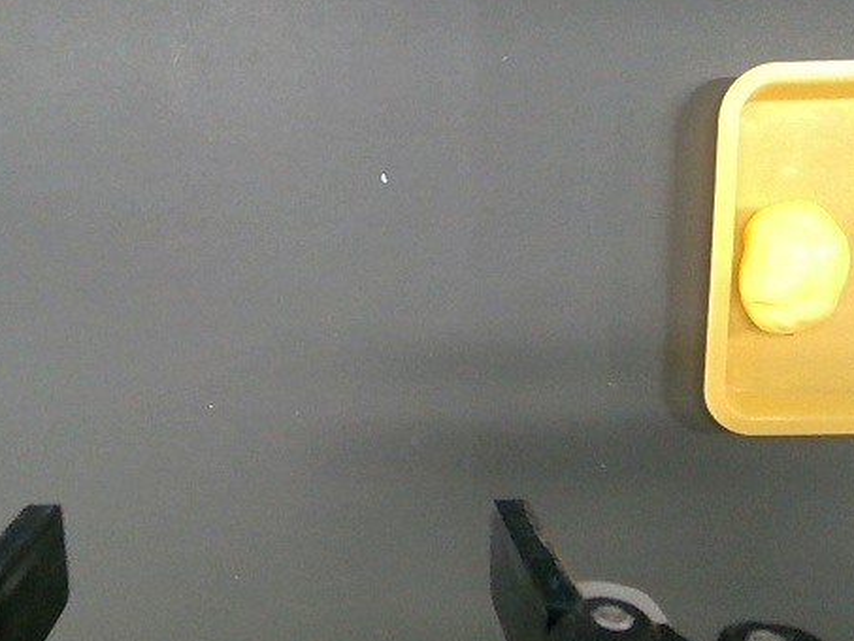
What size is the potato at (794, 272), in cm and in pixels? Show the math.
True size ~ 8.7 cm
Edge pixels: (794, 204), (794, 332)
Apparent size = 332 - 204 = 128 px
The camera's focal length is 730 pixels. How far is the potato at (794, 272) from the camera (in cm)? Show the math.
Distance = focal length * true size / apparent size = 730 * 8.7 / 128 = 49.6 cm
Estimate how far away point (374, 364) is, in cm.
56.2
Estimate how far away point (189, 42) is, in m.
0.533
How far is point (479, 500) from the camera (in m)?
0.574
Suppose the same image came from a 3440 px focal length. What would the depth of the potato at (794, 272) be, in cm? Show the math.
Distance = focal length * true size / apparent size = 3440 * 8.7 / 128 = 233.8 cm
